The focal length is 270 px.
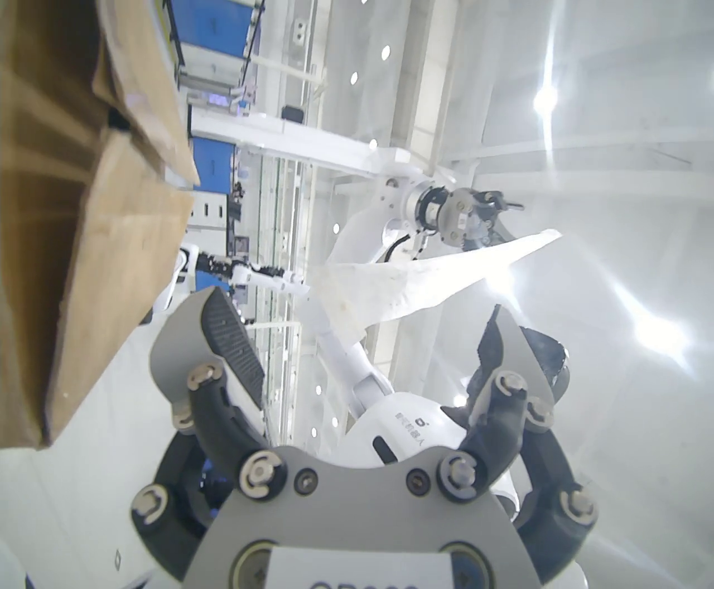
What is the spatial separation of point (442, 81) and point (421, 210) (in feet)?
19.993

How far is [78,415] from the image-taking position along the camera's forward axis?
1544 mm

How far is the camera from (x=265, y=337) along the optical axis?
23.261 ft

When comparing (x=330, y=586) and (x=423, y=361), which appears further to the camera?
(x=423, y=361)

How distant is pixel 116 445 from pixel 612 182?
5735 millimetres

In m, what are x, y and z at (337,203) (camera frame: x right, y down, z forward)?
(-0.712, -2.346, 6.886)

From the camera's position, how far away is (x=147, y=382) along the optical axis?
3.024 meters

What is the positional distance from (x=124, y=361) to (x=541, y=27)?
6.770 meters

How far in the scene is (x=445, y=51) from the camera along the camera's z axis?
15.360ft

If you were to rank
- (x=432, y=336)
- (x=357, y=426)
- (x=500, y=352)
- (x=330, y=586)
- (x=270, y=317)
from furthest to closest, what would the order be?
1. (x=270, y=317)
2. (x=432, y=336)
3. (x=357, y=426)
4. (x=500, y=352)
5. (x=330, y=586)

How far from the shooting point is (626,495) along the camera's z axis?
2782mm

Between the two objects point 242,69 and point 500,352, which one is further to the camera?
point 242,69

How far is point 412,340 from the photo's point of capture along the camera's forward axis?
6283 millimetres

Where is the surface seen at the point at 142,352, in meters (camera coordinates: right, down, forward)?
(-2.562, 0.674, 2.952)

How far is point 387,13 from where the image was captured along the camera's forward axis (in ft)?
15.910

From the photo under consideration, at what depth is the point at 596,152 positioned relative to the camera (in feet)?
10.562

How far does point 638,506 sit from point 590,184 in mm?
3917
